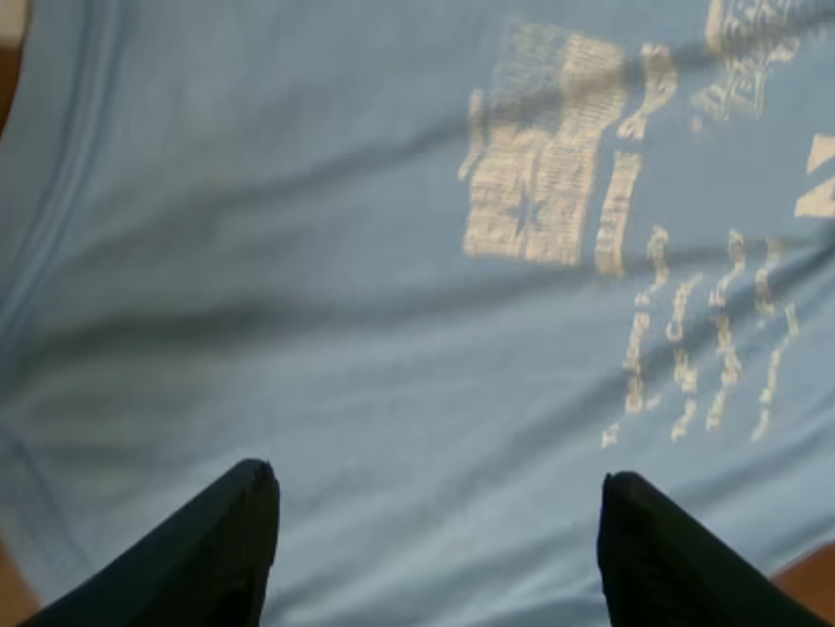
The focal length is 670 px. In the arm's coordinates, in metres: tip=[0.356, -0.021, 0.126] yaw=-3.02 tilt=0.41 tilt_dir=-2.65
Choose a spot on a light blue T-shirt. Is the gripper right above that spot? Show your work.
Light blue T-shirt: at (519, 190)
Where the gripper would land: (282, 245)
Offset right in the image: about 0.086 m
Offset up in the image: about 0.013 m
Image right, in the arm's axes = (cos(yaw), sin(yaw)) = (cos(-3.02), sin(-3.02)) = (-0.993, -0.121)
Image up, in the arm's axes = (-sin(yaw), cos(yaw)) = (0.121, -0.993)
Move = offset right * image right + offset up * image up = 0.086 * (-0.993, -0.121) + 0.013 * (0.121, -0.993) = (-0.084, -0.023) m
Goal = tip + move = (0.356, -0.021) + (-0.084, -0.023) = (0.272, -0.044) m
Length of the move = sqrt((-0.084)^2 + (-0.023)^2) = 0.087 m
Lined up (within 0.02 m)? 0.087 >= 0.02, so no
